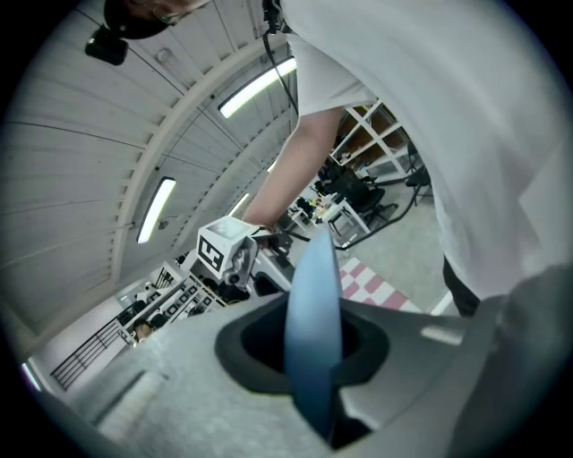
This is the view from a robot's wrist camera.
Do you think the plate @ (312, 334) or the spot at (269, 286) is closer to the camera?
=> The plate @ (312, 334)
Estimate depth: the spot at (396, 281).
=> 121.9 centimeters
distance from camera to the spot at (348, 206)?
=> 195.5 centimeters
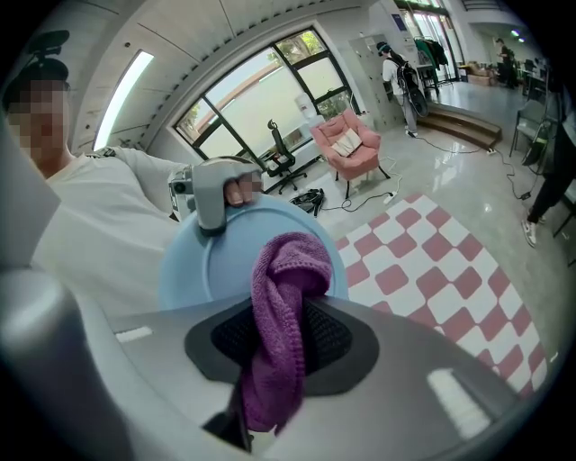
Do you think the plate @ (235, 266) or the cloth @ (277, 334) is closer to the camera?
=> The cloth
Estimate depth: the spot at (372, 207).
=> 138.0 centimeters
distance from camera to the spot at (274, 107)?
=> 226.4 centimeters
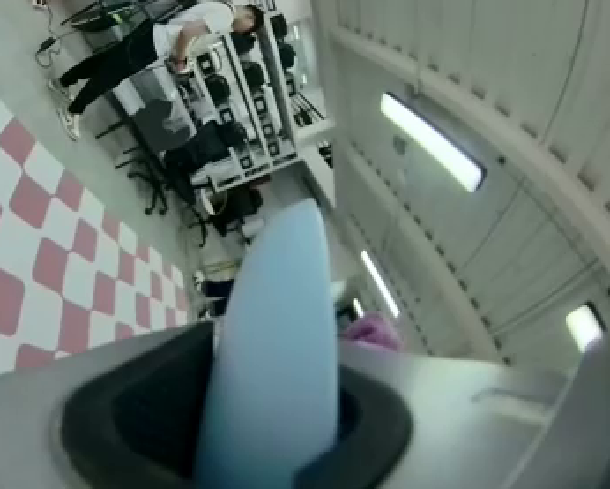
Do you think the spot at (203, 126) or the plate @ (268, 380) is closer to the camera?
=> The plate @ (268, 380)
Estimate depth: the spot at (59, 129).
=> 113.3 centimeters
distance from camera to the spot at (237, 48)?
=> 213.2 centimeters
